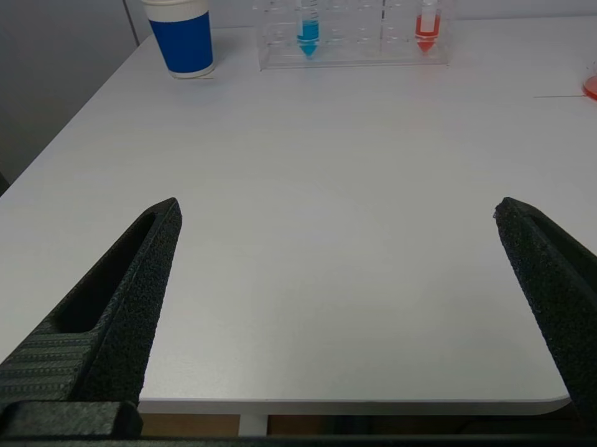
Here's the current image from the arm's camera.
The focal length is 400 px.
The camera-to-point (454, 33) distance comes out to 58 centimeters.
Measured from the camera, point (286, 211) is 31 centimeters away.
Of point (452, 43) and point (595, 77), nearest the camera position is point (595, 77).
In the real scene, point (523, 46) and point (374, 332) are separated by 50 centimeters, point to point.
